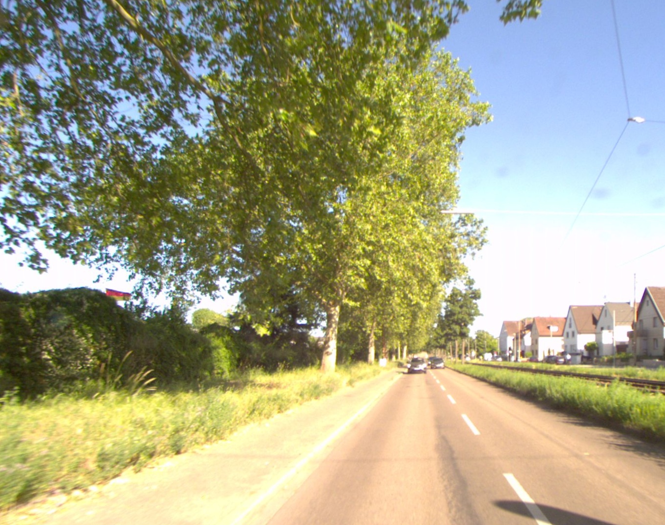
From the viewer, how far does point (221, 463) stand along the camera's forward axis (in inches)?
262

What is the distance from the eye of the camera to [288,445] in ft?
26.0

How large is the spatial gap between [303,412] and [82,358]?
7058mm

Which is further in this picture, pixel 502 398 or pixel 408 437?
pixel 502 398

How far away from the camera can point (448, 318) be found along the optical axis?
5483cm

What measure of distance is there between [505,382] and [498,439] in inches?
490

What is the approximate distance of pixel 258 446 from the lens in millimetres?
7883

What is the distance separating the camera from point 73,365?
14.4m

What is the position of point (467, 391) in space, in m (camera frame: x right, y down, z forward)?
(5.99, 5.57, 18.32)

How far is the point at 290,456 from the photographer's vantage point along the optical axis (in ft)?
22.9

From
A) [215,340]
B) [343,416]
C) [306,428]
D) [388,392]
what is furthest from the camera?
[215,340]

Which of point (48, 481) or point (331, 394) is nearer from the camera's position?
point (48, 481)

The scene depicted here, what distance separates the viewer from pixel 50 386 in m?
13.5

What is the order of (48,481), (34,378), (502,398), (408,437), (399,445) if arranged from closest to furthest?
1. (48,481)
2. (399,445)
3. (408,437)
4. (34,378)
5. (502,398)

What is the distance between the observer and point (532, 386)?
14205 mm

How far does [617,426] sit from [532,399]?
607 cm

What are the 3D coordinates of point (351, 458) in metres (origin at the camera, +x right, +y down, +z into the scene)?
(0.31, 3.25, 7.10)

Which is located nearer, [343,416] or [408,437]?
[408,437]

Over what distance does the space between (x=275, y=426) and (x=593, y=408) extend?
7278 millimetres

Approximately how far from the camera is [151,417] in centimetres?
773

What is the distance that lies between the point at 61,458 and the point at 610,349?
73496mm

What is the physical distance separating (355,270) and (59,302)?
32.4 ft

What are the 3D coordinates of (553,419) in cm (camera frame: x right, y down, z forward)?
(554, 382, 991)
